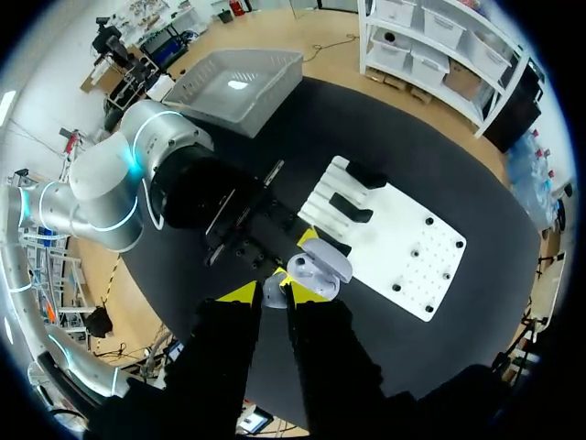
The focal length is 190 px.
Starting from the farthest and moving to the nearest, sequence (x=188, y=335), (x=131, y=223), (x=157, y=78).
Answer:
1. (x=157, y=78)
2. (x=188, y=335)
3. (x=131, y=223)

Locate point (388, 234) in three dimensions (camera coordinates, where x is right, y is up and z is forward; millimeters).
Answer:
(167, -32, 267)

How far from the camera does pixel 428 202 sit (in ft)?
0.862

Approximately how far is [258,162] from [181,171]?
25.5 cm

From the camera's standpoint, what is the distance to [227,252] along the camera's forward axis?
0.330m

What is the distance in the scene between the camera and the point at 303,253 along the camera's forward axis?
0.538 feet

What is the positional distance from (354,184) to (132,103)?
11.508ft

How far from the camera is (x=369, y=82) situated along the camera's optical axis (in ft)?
3.943

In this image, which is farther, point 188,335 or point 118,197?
point 188,335

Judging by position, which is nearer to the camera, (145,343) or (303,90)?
(303,90)

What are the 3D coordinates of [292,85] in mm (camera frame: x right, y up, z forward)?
(26, 295, 376)

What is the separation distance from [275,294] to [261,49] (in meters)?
0.541

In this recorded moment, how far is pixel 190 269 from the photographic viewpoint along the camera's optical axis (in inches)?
13.42

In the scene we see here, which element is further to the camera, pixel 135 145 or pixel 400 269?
pixel 400 269

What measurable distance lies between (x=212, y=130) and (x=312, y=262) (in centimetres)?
40.5

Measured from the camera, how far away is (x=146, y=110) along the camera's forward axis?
20.2 centimetres

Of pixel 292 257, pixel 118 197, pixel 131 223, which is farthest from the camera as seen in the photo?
pixel 131 223

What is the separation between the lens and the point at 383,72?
114.1 centimetres

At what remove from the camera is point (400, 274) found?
24.8cm

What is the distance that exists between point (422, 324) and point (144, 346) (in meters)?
2.062

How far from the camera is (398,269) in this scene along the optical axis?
0.250 metres

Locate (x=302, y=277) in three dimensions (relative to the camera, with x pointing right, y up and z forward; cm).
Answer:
(1.8, -5.3, 15.5)

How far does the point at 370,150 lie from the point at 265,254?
0.877 feet
